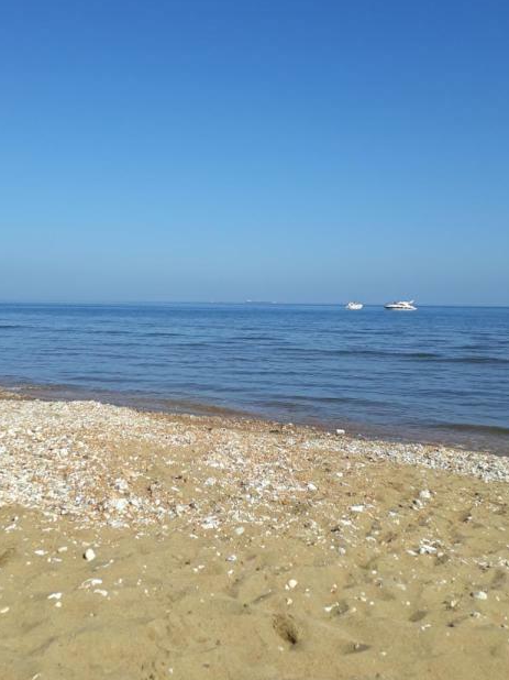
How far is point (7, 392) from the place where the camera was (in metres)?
21.1

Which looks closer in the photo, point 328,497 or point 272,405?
point 328,497

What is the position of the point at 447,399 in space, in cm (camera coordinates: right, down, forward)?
(711, 220, 2259)

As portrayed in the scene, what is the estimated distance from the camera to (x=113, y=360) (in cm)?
3304

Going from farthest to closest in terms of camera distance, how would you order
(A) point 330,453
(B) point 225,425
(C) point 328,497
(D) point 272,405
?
(D) point 272,405, (B) point 225,425, (A) point 330,453, (C) point 328,497

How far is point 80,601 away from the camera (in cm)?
520

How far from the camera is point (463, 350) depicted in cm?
4314

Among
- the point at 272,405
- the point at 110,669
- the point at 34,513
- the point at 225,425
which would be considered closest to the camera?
the point at 110,669

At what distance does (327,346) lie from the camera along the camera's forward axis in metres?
46.5

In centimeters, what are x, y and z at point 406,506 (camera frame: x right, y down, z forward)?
(215, 238, 881)

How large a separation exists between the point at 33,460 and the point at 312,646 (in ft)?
20.0

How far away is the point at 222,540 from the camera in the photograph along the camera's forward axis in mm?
6833

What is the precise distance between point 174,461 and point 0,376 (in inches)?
720

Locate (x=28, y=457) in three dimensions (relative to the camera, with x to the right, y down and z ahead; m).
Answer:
(-3.78, 1.96, 9.69)

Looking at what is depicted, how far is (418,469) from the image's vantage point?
38.3ft

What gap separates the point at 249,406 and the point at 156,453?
967 centimetres

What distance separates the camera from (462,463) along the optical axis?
12643 mm

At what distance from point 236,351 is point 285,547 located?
3271cm

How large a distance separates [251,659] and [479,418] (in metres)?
16.2

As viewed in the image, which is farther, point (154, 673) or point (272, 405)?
point (272, 405)

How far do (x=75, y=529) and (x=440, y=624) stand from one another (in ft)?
12.7

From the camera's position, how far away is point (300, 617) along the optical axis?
17.5 ft

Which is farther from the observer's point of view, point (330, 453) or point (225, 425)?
point (225, 425)
